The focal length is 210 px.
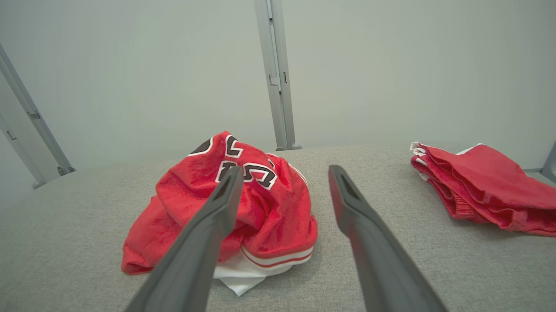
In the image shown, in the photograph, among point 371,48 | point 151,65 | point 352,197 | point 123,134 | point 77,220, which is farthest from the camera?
point 123,134

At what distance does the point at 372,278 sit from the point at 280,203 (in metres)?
0.13

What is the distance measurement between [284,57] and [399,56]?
354 millimetres

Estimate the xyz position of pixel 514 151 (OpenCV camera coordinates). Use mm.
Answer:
(856, -15, 735)

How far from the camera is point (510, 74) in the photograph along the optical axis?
62.8cm

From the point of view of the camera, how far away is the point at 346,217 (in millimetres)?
83

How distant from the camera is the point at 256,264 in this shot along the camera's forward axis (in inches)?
7.57

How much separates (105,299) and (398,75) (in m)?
0.84

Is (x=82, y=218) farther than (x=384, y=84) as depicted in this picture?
No

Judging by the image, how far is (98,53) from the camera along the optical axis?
0.72 metres

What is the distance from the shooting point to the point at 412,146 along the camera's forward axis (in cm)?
34.7

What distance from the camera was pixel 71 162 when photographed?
0.94m

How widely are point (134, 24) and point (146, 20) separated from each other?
0.151 feet

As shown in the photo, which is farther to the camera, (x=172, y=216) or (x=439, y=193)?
(x=439, y=193)

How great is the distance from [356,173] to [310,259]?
0.606 ft

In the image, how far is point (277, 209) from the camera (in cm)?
19.1

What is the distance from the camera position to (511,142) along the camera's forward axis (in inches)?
28.48

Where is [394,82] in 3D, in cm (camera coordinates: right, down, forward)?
(37.7, -23.4, 68.6)

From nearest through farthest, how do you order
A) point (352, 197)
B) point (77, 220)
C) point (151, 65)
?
point (352, 197) → point (77, 220) → point (151, 65)

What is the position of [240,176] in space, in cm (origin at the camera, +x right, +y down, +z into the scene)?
(-1.8, 1.0, 10.4)

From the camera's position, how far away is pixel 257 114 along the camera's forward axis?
777 millimetres

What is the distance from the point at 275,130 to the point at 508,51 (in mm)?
758

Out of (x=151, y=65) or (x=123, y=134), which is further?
(x=123, y=134)
